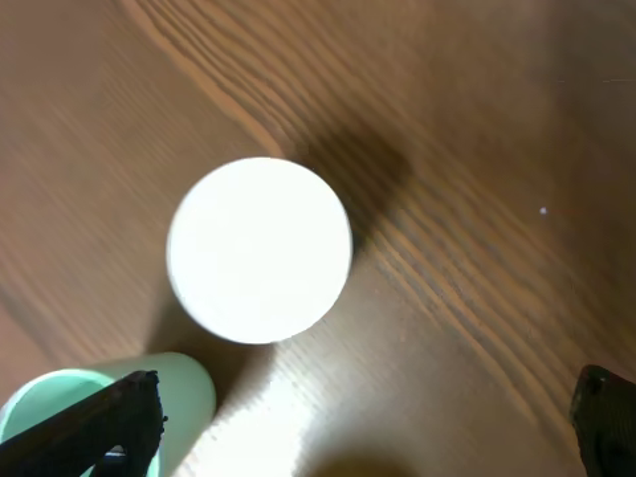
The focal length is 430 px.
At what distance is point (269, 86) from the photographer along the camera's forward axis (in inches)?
11.07

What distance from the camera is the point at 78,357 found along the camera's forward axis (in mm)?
292

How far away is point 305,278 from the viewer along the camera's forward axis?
18.4 centimetres

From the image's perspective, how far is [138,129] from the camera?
29.3cm

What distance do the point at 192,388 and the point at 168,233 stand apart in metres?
0.10

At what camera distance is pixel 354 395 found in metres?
0.26

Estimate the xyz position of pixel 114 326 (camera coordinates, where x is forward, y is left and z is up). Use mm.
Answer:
(288, 130, -57)

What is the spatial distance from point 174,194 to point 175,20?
0.383ft

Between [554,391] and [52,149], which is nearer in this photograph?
[554,391]

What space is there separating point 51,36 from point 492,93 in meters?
0.30

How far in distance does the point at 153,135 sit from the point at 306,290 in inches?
6.84

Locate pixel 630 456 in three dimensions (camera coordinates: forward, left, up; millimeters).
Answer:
(74, -57, -40)

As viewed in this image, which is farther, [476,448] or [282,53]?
[282,53]

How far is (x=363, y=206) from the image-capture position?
0.876ft

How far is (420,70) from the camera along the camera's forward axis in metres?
0.27

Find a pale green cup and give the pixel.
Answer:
(51, 406)

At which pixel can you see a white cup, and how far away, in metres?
(260, 249), 0.188 metres

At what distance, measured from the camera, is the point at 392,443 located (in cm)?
25.6

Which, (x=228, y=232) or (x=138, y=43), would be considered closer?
(x=228, y=232)
